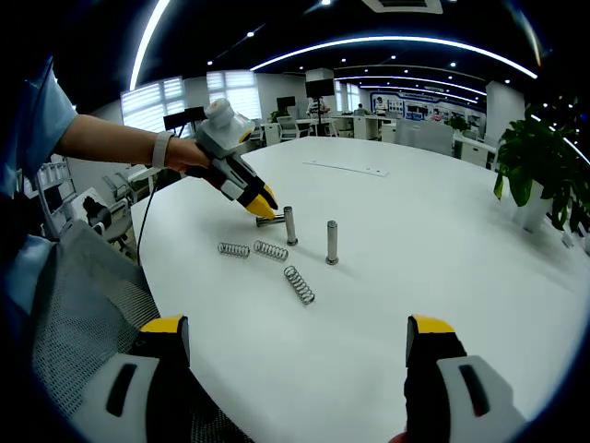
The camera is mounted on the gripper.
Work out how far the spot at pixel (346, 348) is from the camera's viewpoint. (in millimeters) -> 153mm
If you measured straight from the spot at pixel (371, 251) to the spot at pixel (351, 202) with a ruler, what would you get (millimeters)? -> 152mm
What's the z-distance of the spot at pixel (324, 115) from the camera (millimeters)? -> 3890mm
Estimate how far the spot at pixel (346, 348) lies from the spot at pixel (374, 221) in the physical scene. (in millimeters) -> 226mm
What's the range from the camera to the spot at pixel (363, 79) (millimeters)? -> 5401mm
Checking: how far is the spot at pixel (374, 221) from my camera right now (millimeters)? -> 321mm
